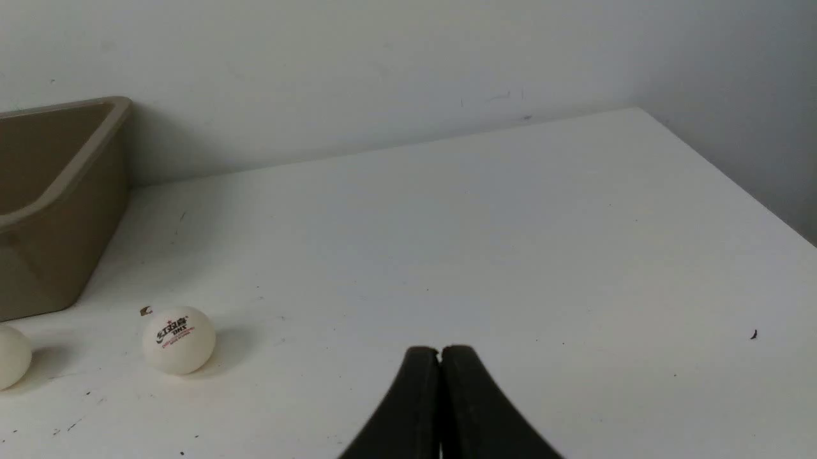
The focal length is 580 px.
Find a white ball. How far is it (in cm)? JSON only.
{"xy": [180, 332], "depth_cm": 32.9}
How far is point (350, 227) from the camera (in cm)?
46.1
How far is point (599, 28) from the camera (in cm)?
53.6
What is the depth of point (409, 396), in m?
0.093
